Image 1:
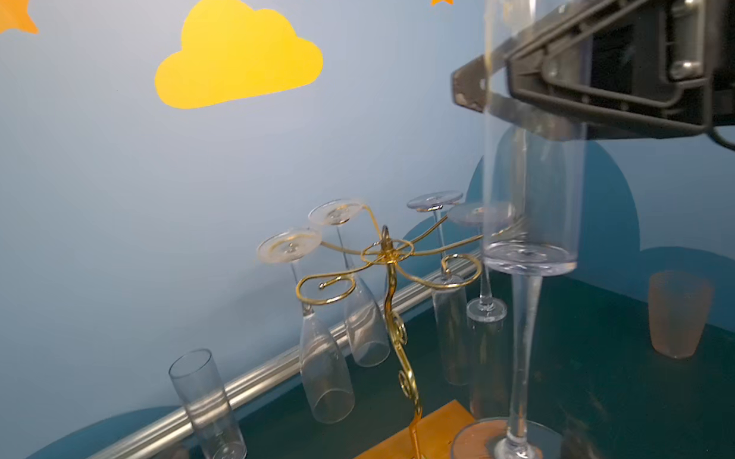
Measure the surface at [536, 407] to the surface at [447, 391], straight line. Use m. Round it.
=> 0.13 m
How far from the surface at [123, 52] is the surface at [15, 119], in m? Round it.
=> 0.14 m
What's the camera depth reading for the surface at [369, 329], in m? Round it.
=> 0.52 m
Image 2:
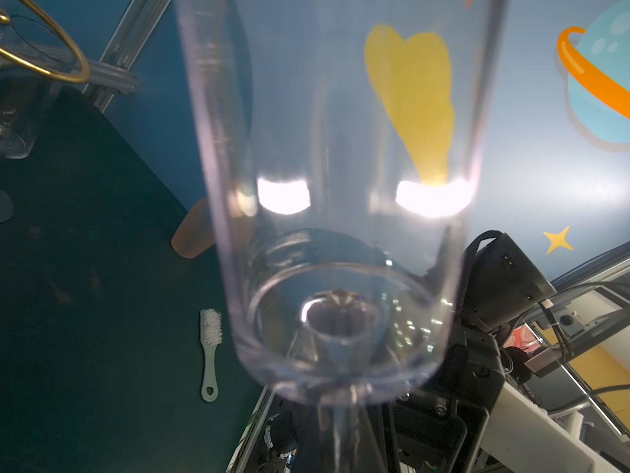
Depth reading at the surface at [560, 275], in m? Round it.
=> 0.58 m
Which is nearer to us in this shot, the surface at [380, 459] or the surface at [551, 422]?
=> the surface at [380, 459]
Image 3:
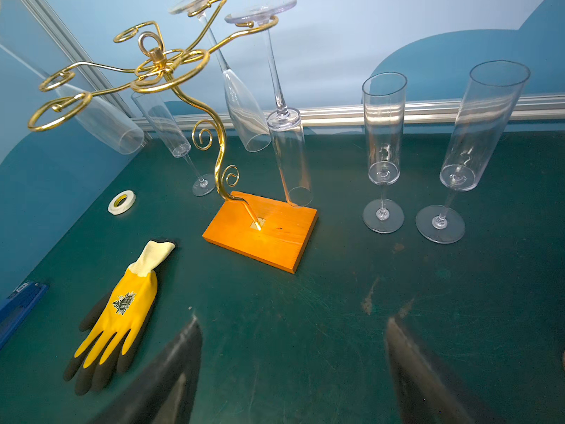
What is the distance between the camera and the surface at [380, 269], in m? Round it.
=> 0.38 m
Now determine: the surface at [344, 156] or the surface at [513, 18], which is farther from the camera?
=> the surface at [344, 156]
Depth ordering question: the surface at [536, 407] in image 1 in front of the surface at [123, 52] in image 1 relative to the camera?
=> no
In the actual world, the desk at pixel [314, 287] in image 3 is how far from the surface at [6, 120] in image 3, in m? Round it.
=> 0.81 m
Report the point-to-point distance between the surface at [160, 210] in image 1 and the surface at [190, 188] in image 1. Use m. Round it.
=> 0.05 m
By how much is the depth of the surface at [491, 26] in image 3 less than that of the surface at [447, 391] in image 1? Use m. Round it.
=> 0.28 m
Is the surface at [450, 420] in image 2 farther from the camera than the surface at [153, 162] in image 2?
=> no
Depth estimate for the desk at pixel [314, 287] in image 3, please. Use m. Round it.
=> 0.40 m
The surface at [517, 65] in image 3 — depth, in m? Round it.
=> 0.22 m
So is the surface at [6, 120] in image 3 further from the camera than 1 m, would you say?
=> no
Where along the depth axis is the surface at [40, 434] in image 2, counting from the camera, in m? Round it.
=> 0.29 m
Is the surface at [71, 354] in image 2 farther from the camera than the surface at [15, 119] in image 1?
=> no
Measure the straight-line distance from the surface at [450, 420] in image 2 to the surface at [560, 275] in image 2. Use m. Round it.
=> 0.67 m
